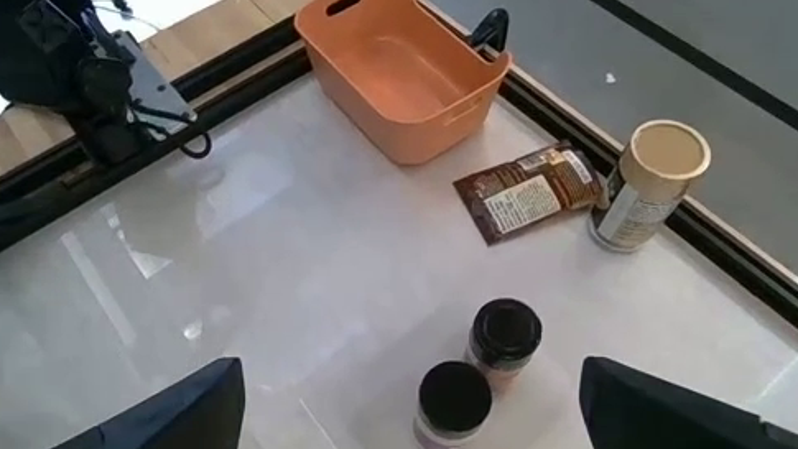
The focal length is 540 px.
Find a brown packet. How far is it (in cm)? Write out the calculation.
Pixel: (530, 191)
Opposite edges: (470, 213), (590, 165)
Apparent size = √((590 − 470)² + (213 − 165)²) = 129 px
Actual size ≈ 12.3 cm
Depth = focal length × actual size ÷ apparent size = 540 × 12.3 ÷ 129 = 51.5 cm
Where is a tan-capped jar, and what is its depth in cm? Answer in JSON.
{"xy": [649, 178], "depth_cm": 40.1}
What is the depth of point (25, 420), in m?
0.45
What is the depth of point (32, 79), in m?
0.44
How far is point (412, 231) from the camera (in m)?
0.52
